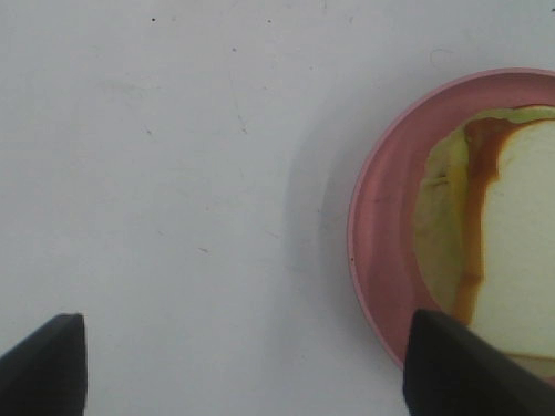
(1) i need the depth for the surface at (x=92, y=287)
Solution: 329 mm
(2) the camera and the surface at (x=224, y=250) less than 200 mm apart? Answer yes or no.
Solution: no
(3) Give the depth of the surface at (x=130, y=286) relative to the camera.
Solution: 332 mm
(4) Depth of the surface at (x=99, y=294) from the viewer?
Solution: 329 mm
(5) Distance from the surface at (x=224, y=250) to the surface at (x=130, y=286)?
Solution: 61 mm
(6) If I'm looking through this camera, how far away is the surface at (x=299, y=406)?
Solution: 329 mm
